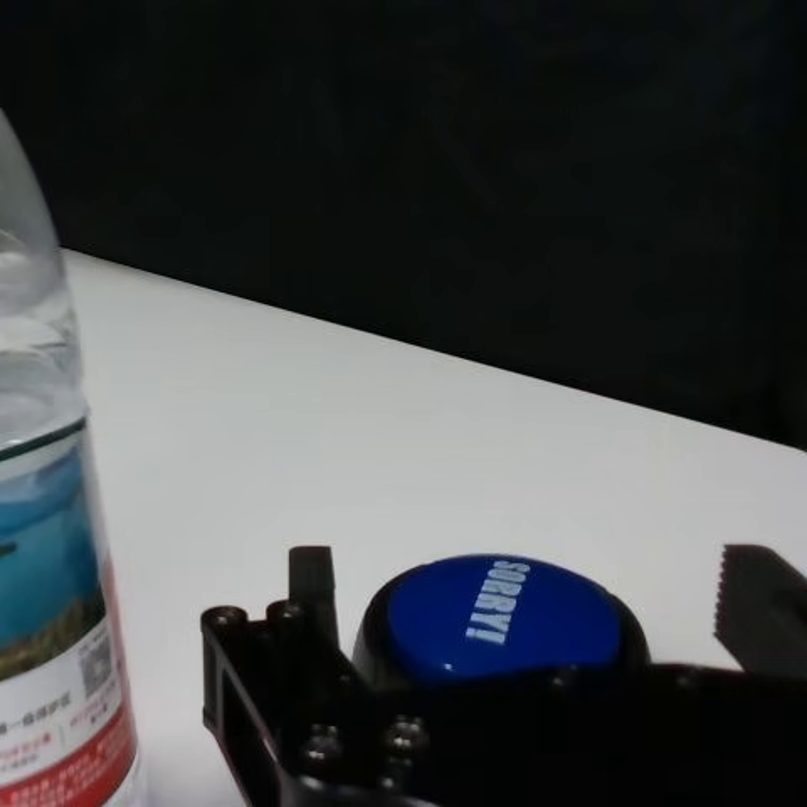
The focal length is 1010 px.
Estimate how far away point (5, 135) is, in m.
0.190
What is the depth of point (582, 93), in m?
0.465
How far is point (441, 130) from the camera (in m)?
0.521
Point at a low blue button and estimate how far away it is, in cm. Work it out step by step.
Position in the image: (476, 614)
Opposite edges: (388, 627), (612, 601)
Span in the image = sqrt((612 - 388)^2 + (627 - 601)^2) = 226 px
True span: about 6.6 cm
Depth = focal length * true span / span in the image = 1010 * 6.6 / 226 = 29.5 cm
